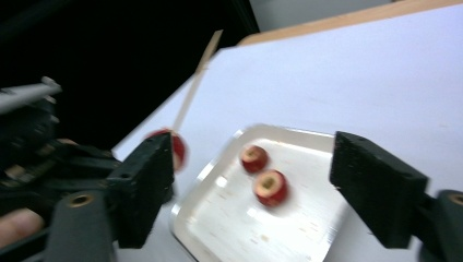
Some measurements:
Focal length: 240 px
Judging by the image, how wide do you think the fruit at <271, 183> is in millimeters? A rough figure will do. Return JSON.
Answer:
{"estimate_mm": 28}
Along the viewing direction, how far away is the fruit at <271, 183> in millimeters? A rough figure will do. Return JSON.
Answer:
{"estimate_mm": 206}
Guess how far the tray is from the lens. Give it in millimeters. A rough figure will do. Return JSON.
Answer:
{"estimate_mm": 215}
